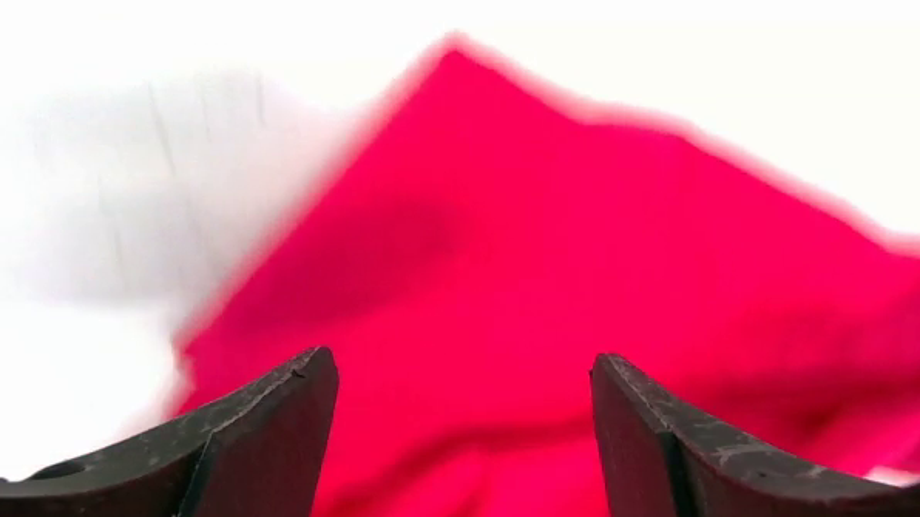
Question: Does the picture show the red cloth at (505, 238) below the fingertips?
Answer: No.

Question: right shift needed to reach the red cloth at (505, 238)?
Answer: Yes

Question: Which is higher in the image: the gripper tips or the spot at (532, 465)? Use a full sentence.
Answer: In the image, the gripper tips appear higher than the spot at (532, 465).

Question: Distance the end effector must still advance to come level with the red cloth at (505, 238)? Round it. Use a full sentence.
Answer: Projected onto the approach axis, the distance from the fingertips to the red cloth at (505, 238) comes to 8cm.

